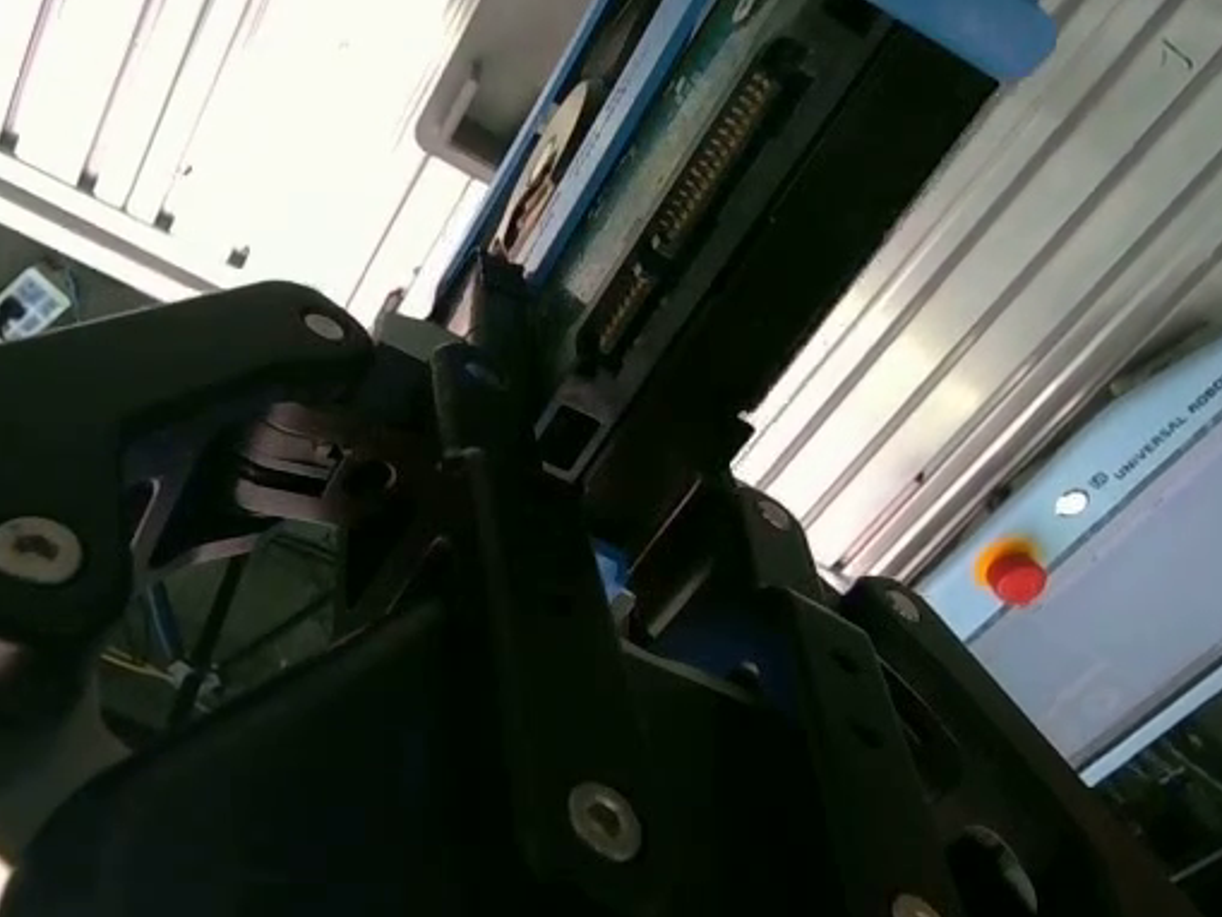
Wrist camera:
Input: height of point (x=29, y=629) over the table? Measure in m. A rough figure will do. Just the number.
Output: 0.42
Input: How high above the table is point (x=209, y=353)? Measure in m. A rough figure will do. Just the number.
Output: 0.38
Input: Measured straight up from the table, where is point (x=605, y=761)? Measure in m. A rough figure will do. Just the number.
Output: 0.42
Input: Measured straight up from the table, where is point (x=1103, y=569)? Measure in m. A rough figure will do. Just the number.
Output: 0.04
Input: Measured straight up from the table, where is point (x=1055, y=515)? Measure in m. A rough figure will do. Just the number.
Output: 0.04
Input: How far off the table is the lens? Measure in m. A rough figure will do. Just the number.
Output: 0.47
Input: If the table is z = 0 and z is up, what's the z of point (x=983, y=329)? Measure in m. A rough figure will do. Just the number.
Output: 0.00
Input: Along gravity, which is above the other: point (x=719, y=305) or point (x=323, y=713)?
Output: point (x=323, y=713)
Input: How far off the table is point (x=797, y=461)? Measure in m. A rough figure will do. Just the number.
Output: 0.00
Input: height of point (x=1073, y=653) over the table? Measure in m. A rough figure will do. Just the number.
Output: 0.04
